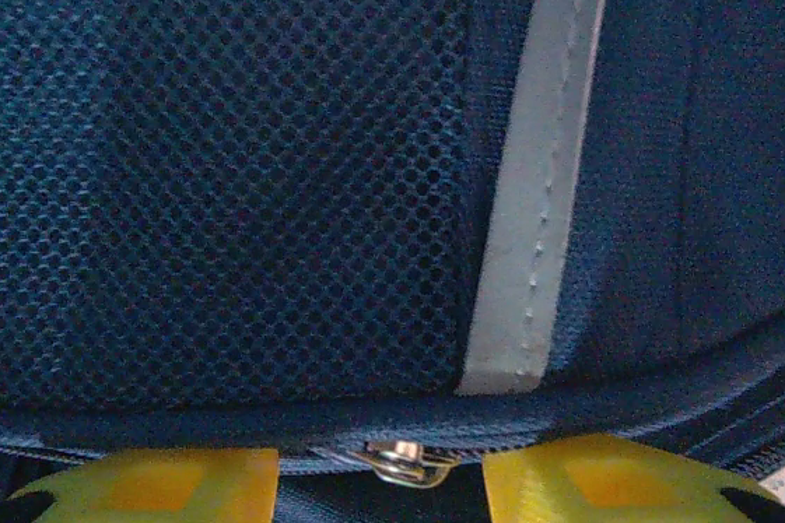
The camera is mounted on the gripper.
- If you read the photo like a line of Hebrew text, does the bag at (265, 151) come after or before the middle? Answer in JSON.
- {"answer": "after"}
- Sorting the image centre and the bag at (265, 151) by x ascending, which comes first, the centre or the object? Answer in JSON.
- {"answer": "the object"}
